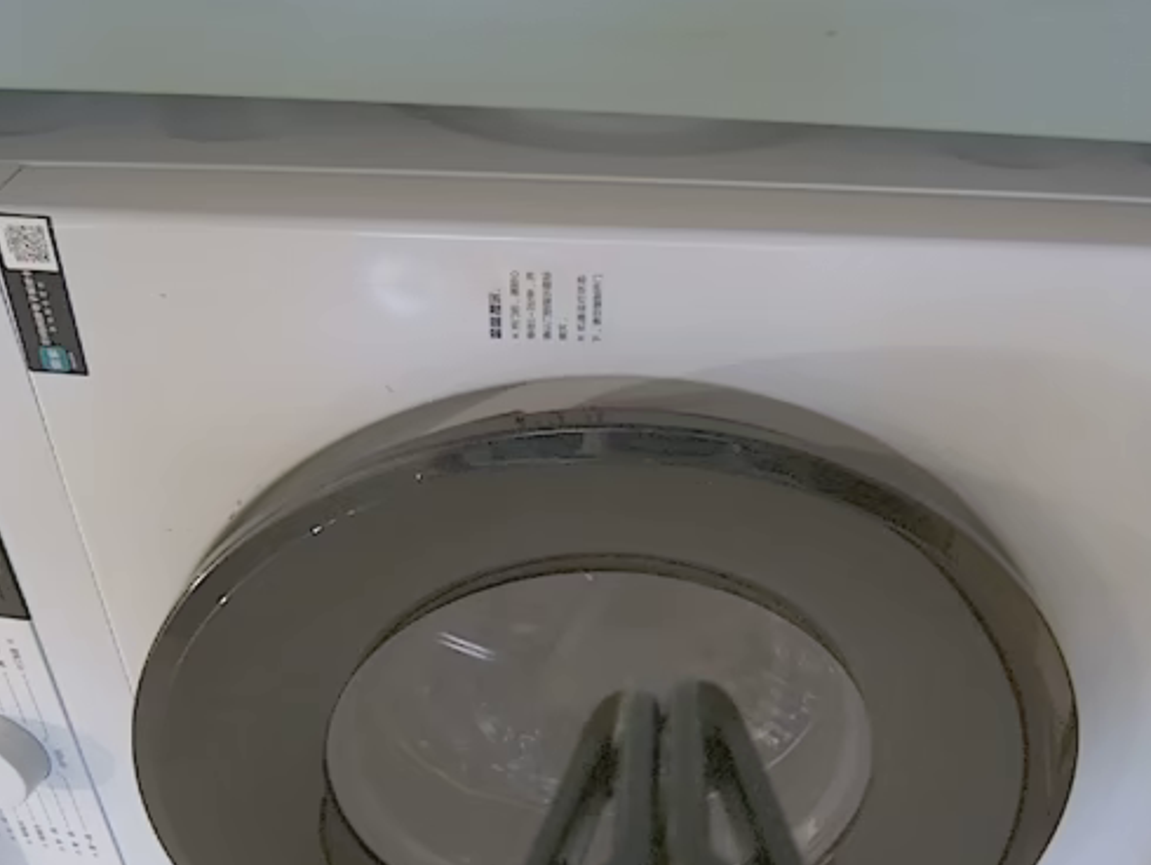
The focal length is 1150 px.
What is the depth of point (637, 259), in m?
0.454
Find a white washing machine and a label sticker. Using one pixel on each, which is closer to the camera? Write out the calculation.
White washing machine: at (348, 424), depth ≈ 49.3 cm
Label sticker: at (27, 247), depth ≈ 44.4 cm
Comparison: 44.4 < 49.3
Closer: label sticker
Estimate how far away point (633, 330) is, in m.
0.472
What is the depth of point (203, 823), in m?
0.605
